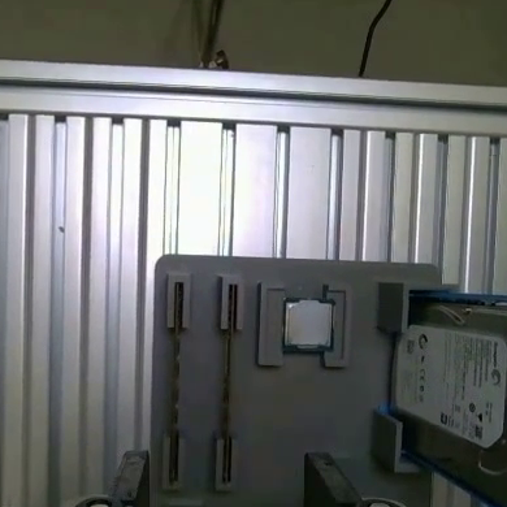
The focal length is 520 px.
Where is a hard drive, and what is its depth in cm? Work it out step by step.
Position in the image: (482, 403)
Endpoints: (480, 497), (503, 302)
Span in the image = sqrt((503 - 480)^2 + (497 - 302)^2) = 196 px
Real span: about 10.3 cm
Depth = focal length * real span / span in the image = 520 * 10.3 / 196 = 27.3 cm
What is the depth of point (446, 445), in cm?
29.8
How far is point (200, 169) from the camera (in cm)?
36.4
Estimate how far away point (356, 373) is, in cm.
36.8
